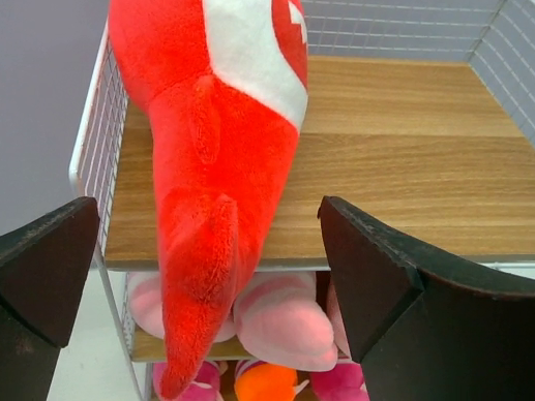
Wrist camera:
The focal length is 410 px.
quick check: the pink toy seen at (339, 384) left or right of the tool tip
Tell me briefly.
The answer is right.

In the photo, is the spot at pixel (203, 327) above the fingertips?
No.

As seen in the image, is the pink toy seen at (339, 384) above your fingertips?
No.

